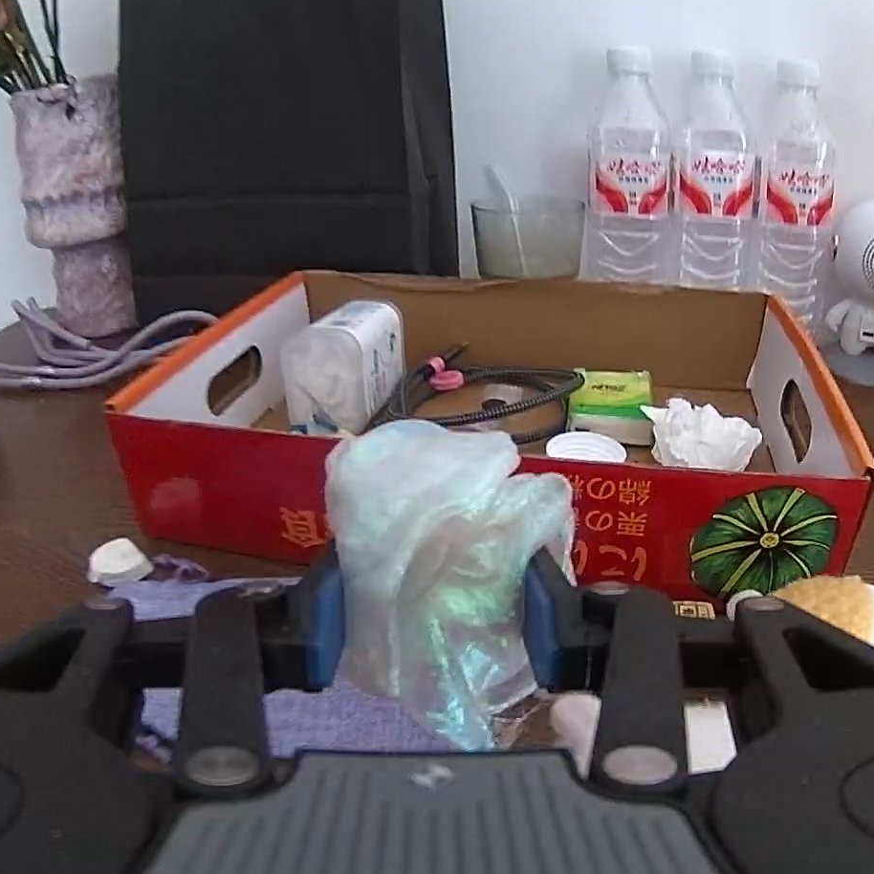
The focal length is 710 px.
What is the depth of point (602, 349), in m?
0.47
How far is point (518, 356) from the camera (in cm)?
48.6
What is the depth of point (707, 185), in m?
0.46
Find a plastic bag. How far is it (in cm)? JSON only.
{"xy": [434, 526], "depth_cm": 12.7}
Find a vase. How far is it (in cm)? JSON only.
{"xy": [62, 124], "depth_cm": 52.4}
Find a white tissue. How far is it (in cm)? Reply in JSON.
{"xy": [689, 435], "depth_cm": 34.8}
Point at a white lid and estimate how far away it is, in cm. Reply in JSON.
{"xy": [625, 59], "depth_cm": 46.0}
